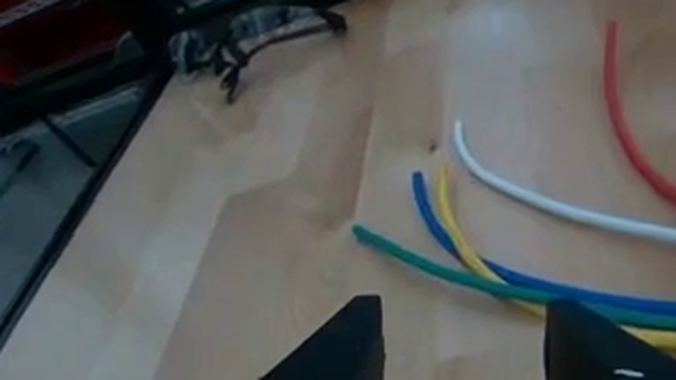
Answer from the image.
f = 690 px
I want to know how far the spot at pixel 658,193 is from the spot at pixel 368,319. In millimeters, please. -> 199 mm
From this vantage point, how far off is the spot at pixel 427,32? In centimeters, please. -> 44.7 cm, roughly.
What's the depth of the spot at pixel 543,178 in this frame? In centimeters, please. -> About 28.9 cm from the camera.
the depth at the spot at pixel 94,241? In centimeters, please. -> Roughly 42.7 cm from the viewpoint.
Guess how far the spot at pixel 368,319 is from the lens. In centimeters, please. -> The spot at pixel 368,319 sits about 9.5 cm away.
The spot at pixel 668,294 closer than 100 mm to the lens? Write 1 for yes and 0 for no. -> 0
